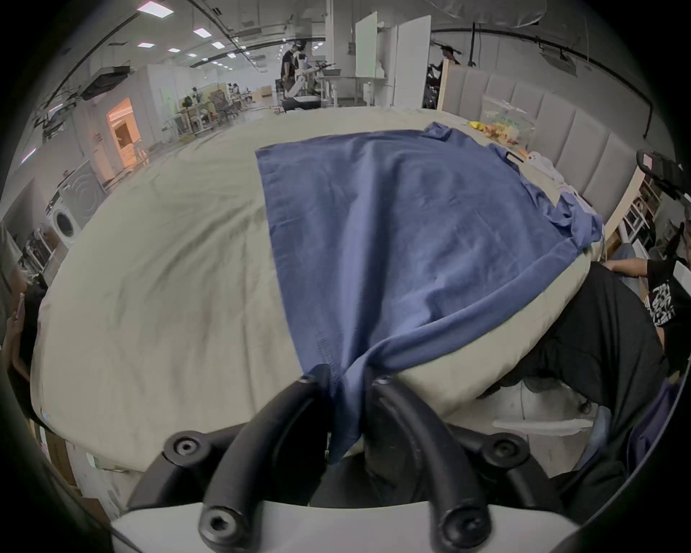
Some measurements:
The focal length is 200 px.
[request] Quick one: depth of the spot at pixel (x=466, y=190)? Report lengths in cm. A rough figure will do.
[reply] 27 centimeters
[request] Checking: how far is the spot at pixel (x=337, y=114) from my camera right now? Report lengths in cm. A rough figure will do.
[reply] 62 centimeters
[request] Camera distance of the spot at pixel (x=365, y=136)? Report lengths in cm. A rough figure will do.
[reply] 39 centimeters
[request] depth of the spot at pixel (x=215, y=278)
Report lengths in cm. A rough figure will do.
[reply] 17 centimeters
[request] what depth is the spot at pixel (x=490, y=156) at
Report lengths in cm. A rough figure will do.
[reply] 35 centimeters
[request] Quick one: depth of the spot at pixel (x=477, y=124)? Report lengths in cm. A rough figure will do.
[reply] 64 centimeters
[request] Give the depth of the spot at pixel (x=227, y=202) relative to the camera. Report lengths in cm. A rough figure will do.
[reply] 24 centimeters
